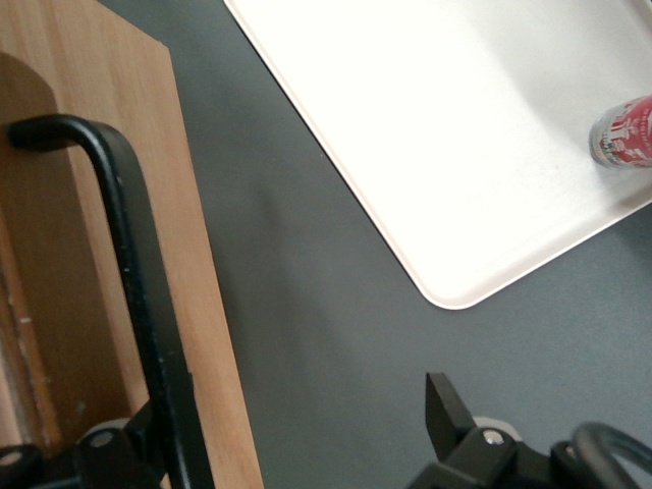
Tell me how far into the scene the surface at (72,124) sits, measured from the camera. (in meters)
0.107 m.
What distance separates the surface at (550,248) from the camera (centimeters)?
34.4 cm.
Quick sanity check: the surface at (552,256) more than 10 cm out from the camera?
Yes.
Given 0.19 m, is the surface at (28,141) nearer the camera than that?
Yes.
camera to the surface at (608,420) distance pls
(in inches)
14.1 in.
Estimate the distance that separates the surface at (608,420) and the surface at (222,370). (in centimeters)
36.2 cm.
